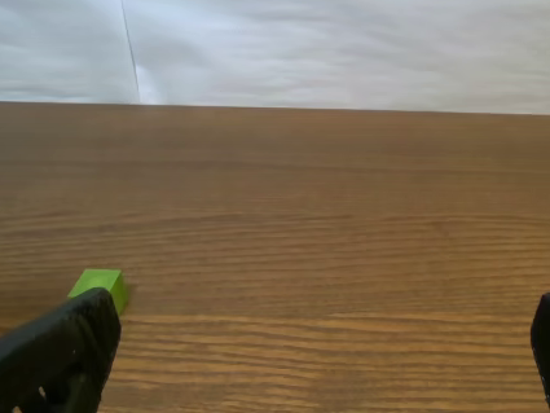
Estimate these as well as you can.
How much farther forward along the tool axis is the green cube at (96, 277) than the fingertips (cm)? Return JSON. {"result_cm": 16.0}
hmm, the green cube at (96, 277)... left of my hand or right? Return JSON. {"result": "left"}
